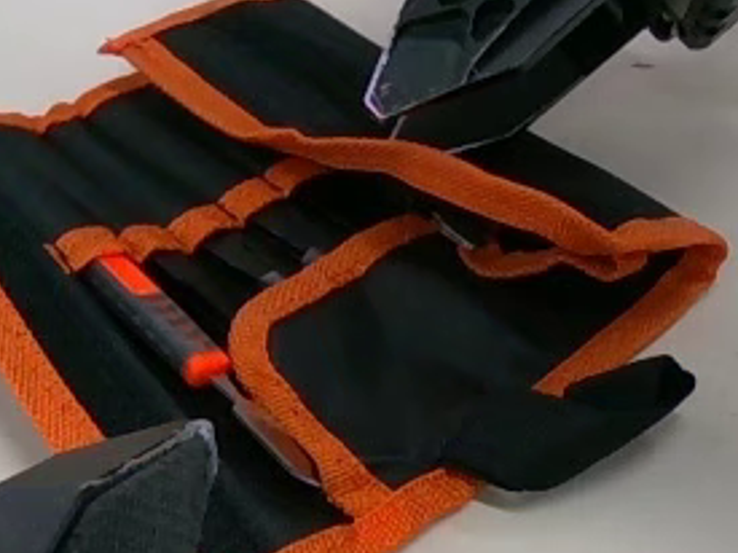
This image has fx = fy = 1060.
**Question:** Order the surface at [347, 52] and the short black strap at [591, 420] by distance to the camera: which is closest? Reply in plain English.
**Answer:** In this photo, of the surface at [347, 52] and the short black strap at [591, 420], the one closer to the camera is the short black strap at [591, 420].

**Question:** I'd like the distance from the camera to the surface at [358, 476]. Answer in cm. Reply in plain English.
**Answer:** Measured from the camera, the surface at [358, 476] is 20.2 cm away.

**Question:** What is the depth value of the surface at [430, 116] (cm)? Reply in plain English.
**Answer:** Measured from the camera, the surface at [430, 116] is 22.7 cm away.

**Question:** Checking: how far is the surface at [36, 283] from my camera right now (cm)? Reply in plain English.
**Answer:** The distance from the camera to the surface at [36, 283] is 23.2 cm.

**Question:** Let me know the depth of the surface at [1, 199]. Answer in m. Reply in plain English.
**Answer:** Relative to the camera, the surface at [1, 199] sits at a depth of 0.250 m.

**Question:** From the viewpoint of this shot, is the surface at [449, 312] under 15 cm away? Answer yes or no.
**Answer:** no

